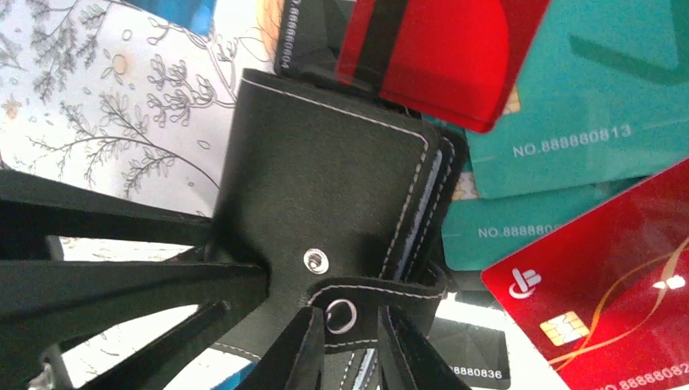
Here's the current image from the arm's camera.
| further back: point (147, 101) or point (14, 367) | Point (147, 101). |
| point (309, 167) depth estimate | 11 cm. |
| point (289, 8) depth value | 13 cm. |
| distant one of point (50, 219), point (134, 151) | Point (134, 151). |
